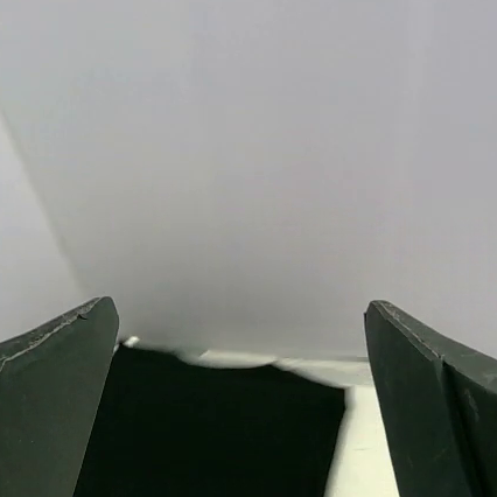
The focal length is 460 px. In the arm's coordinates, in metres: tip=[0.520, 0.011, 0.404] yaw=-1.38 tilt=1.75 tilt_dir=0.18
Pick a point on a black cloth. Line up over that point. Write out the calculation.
Black cloth: pixel (200, 449)
Spot straight below the gripper: below the picture
Gap right in the picture ≈ -0.084 m
Gap up in the picture ≈ 0.146 m
Picture right, in the arm's axes = (cos(yaw), sin(yaw)) = (cos(-1.38), sin(-1.38)) = (0.190, -0.982)
Picture up, in the arm's axes = (-sin(yaw), cos(yaw)) = (0.982, 0.190)
Move = gap right · picture right + gap up · picture up = -0.084 · (0.190, -0.982) + 0.146 · (0.982, 0.190) = (0.127, 0.110) m
Goal = tip + move = (0.520, 0.011) + (0.127, 0.110) = (0.647, 0.121) m
Distance to move = √(0.127² + 0.110²) = 0.168 m
Lined up before moving (within 0.02 m)? 0.168 ≥ 0.02, so no
